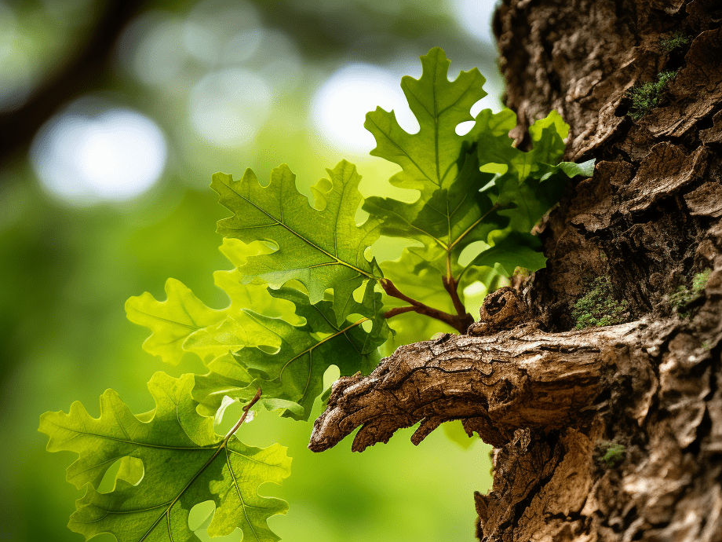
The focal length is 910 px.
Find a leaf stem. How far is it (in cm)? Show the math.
Pixel: (427, 309)
Edges: (379, 283), (468, 326)
Size in pixels = √((468 − 379)² + (326 − 283)²) = 99 px
Physical size ≈ 4.7 cm
Distance from the camera = focal length × physical size ÷ size in pixels = 910 × 4.7 ÷ 99 = 43.2 cm
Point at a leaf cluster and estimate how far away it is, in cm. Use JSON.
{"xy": [301, 325], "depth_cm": 41.2}
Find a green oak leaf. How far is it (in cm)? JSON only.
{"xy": [160, 492], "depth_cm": 41.3}
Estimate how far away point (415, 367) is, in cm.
36.2
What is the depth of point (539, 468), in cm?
38.3
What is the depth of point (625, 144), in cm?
41.0
